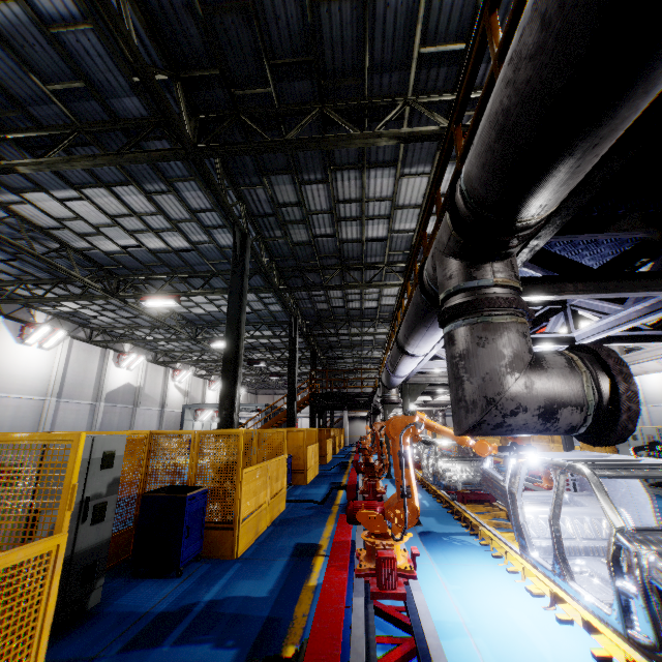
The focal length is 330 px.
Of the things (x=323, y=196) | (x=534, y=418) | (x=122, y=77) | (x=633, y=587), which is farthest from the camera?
(x=323, y=196)

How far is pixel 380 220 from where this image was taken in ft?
37.8

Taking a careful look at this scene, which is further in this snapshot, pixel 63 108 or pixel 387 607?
pixel 63 108

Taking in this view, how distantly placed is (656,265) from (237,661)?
596 centimetres

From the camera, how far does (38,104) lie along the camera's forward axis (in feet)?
24.0

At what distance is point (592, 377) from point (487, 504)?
383 inches

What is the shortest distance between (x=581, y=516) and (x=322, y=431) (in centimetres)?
1779

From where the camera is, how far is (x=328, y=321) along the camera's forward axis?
21875 mm

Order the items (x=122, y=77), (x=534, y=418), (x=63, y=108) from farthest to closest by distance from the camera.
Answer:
(x=63, y=108) > (x=122, y=77) > (x=534, y=418)

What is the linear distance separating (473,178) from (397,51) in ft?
21.9

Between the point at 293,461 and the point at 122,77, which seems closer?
the point at 122,77

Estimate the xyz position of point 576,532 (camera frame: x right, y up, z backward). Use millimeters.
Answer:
(3676, -3011, -4953)

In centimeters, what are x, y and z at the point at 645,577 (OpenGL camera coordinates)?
(261, -204, -274)

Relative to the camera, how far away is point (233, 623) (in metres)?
4.04

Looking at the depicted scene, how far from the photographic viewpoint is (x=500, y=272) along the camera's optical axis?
197 centimetres

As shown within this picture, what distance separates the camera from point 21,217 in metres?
11.0

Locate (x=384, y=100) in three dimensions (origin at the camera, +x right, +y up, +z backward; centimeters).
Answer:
(114, 495, -711)

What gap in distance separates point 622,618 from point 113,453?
19.9 ft

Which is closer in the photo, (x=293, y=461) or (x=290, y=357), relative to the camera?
(x=293, y=461)

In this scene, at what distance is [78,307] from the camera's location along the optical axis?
19516mm

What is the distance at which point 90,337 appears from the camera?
2308cm

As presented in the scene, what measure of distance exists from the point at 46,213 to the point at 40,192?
1.07 metres

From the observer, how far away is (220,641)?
145 inches
